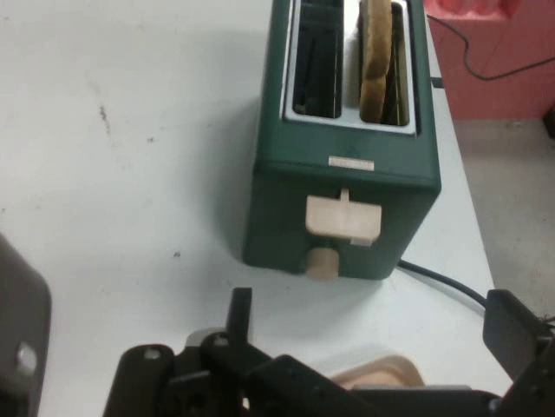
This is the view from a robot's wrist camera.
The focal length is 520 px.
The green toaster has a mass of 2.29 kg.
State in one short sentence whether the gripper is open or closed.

The gripper is open.

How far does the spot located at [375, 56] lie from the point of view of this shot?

I'd estimate 13.9 in.

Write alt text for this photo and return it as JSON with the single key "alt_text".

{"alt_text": "A dark green toaster with a beige lever and knob on a white surface, with a slice of bread in one slot and black gripper parts in the foreground."}

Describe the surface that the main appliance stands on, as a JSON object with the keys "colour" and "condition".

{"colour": "white", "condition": "marked with a few small dark specks"}

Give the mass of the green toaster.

2.29 kg

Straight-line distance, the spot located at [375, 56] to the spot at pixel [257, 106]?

~9.7 in

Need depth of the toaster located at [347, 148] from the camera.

Approximately 13.9 in.

